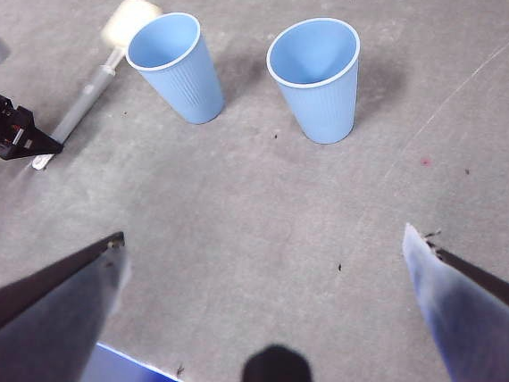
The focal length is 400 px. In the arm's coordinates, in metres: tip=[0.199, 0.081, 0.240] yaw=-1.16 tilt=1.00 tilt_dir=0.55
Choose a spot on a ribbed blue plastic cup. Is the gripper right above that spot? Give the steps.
Ribbed blue plastic cup: pixel (313, 56)
Going straight down, the gripper lands at: (329, 365)
Offset right in the picture ~ 0.011 m (measured in the arm's xy plane; from this camera angle, the point appears left of the landing spot)
Offset up in the picture ~ 0.267 m
Picture right, in the arm's axes = (cos(yaw), sin(yaw)) = (cos(-1.16), sin(-1.16)) = (0.399, -0.917)
Picture up, in the arm's axes = (-sin(yaw), cos(yaw)) = (0.917, 0.399)
Move = offset right * picture right + offset up * picture up = 0.011 * (0.399, -0.917) + 0.267 * (0.917, 0.399) = (0.249, 0.096) m
New position = tip + move = (0.199, 0.081) + (0.249, 0.096) = (0.448, 0.177) m
Length of the move = sqrt(0.249**2 + 0.096**2) = 0.267 m
Lined up (within 0.02 m)? 0.267 >= 0.02, so no
